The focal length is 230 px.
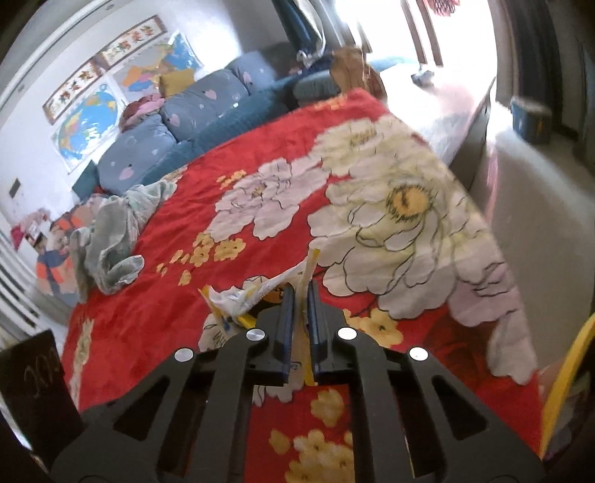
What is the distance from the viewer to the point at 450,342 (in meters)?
0.10

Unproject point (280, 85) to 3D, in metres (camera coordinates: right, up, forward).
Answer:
(-0.163, 1.422, 1.822)

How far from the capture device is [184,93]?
1.95 m

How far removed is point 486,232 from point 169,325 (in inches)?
11.80

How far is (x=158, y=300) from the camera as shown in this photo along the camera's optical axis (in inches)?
9.10

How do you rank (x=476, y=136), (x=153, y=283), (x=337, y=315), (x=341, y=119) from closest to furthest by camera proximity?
(x=337, y=315)
(x=153, y=283)
(x=341, y=119)
(x=476, y=136)

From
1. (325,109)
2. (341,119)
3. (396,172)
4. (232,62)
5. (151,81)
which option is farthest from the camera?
(232,62)

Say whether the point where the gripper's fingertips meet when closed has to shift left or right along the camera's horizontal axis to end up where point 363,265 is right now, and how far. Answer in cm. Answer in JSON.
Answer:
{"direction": "right", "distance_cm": 4.6}

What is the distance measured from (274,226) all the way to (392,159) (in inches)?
5.62

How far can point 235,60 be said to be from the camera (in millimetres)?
2116

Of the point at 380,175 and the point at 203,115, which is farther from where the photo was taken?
the point at 203,115

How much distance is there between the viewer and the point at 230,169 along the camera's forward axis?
0.40 m

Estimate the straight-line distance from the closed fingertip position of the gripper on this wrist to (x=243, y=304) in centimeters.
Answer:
3.8

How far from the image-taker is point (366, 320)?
0.14m

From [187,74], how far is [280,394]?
3.03m

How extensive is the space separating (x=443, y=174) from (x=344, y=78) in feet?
2.54

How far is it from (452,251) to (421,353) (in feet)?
0.31

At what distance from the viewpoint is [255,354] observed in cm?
7.2

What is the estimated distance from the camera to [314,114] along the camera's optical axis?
0.42 metres

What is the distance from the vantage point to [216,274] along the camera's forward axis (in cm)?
22.2

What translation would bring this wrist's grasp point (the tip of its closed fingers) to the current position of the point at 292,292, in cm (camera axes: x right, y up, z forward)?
(-0.4, 0.9, -2.0)

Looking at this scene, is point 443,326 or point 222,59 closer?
point 443,326

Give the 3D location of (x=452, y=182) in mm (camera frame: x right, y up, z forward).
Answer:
(141, 49, 170)

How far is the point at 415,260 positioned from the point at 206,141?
6.119ft

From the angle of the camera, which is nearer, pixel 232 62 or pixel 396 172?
pixel 396 172

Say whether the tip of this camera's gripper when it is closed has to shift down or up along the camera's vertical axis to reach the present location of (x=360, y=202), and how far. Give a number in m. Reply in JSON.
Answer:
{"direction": "up", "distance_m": 0.067}

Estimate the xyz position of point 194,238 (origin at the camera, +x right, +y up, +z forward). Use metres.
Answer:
(-0.138, -0.002, 0.285)
